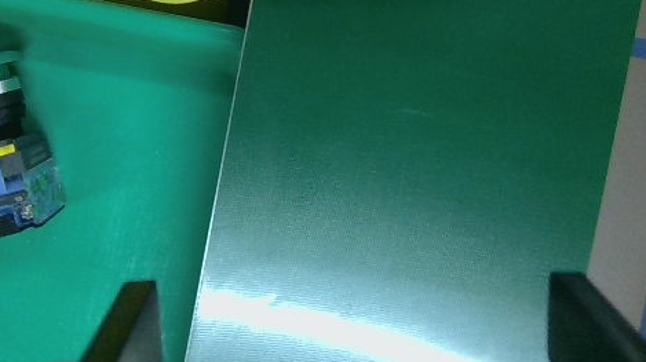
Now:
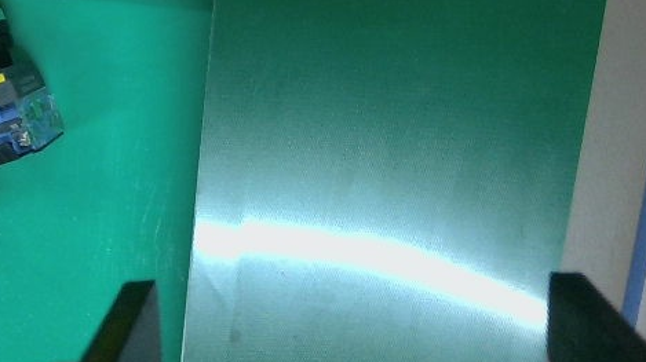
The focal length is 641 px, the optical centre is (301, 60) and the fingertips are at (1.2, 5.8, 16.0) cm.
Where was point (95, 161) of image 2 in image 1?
[93, 238]
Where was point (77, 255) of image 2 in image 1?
[65, 334]
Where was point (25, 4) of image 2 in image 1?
[41, 75]
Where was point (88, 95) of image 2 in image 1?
[94, 170]
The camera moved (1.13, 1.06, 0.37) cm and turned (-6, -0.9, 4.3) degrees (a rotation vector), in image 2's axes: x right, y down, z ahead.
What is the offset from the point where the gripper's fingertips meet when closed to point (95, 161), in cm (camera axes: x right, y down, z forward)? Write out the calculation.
Match in image 1: (93, 238)
Lens distortion: small
With the camera's turn undone = (93, 238) rotated by (6, 0.9, -4.3) degrees = (120, 181)
Shift in x = 120 − 95 = 25 px
Pixels from centre = 120 − 301 = -181 px
Depth = (focal length × move right − pixels from centre × move ahead) / shift = (641 × 1.13 − (-181) × 0.37) / 25 = (724.33 − (-66.97)) / 25 = 791.3 / 25 = 31.7 cm
Right of the camera = (x − centre x) × depth / focal length = (95 − 301) × 31.7 / 641 = -10.2 cm
Down from the camera = (y − centre y) × depth / focal length = (161 − 60) × 31.7 / 641 = 5.0 cm
Offset = (right, down, depth) − fingertips = (-10.2, 5.0, 31.7) − (1.2, 5.8, 16.0) = (-11.4, -0.8, 15.7) cm
Between the fingers? no
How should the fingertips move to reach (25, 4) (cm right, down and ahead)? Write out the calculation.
Match in image 1: (41, 75)
Lens distortion: small
With the camera's turn undone = (41, 75) rotated by (6, 0.9, -4.3) degrees = (52, 27)
Shift in x = 52 − 25 = 27 px
Pixels from centre = 52 − 301 = -249 px
Depth = (focal length × move right − pixels from centre × move ahead) / shift = (641 × 1.13 − (-249) × 0.37) / 27 = (724.33 − (-92.13)) / 27 = 816.46 / 27 = 30.2 cm
Right of the camera = (x − centre x) × depth / focal length = (25 − 301) × 30.2 / 641 = -13.0 cm
Down from the camera = (y − centre y) × depth / focal length = (4 − 60) × 30.2 / 641 = -2.6 cm
Offset = (right, down, depth) − fingertips = (-13.0, -2.6, 30.2) − (1.2, 5.8, 16.0) = (-14.2, -8.4, 14.2) cm
Between the fingers? no
